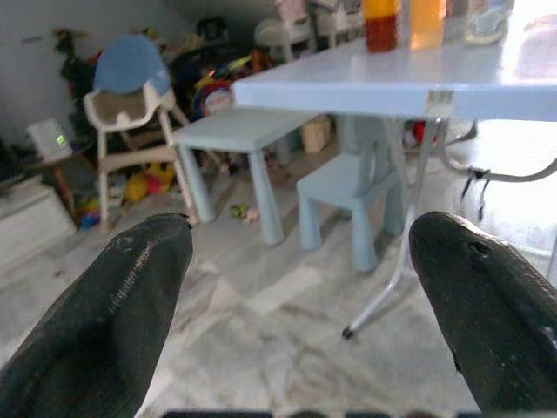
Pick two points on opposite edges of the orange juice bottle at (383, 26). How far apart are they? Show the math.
Actual size: about 5.5 cm
Opposite edges: (365, 26), (396, 26)
Size in the image = 396 - 365 = 31 px
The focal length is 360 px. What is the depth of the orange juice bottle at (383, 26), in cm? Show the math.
Distance from the camera = focal length * actual size / size in the image = 360 * 5.5 / 31 = 63.9 cm
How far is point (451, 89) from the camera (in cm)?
41.6
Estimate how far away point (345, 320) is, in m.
1.054
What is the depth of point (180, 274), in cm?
9.3
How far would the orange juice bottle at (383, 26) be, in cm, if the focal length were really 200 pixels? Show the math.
Distance from the camera = focal length * actual size / size in the image = 200 * 5.5 / 31 = 35.5 cm
